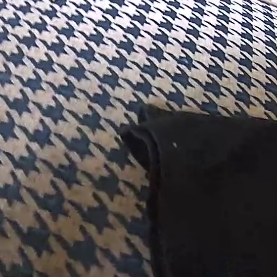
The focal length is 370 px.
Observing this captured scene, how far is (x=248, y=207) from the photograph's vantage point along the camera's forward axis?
0.641 ft

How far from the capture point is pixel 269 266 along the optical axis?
17.2 cm

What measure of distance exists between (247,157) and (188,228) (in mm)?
65

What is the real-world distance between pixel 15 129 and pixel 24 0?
0.160 m

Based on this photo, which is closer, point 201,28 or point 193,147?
point 193,147

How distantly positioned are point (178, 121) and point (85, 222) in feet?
0.279

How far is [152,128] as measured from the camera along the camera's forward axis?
214 mm

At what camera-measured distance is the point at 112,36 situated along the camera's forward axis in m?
0.290

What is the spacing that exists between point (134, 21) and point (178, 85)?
0.084 m

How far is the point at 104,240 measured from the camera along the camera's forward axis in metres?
0.173

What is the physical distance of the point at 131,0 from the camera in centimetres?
33.3

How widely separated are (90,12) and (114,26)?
0.093ft

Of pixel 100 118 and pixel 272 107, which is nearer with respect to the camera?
pixel 100 118

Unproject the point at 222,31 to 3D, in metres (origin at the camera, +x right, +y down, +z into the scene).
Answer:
(0.075, -0.100, 0.323)

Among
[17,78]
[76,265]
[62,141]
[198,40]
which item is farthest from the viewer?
[198,40]

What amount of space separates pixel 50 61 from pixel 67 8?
0.248 feet

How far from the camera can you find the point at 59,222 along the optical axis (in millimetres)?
174

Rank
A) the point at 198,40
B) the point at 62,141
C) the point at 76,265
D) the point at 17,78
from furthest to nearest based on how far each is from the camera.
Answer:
the point at 198,40 → the point at 17,78 → the point at 62,141 → the point at 76,265

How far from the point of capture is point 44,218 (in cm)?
17.5

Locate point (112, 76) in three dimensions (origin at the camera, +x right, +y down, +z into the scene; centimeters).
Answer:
(-1.8, -4.4, 25.9)

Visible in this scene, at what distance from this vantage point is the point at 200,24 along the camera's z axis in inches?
12.78

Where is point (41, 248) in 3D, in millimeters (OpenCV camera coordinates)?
(-46, 51, 164)

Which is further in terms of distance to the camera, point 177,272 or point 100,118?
point 100,118
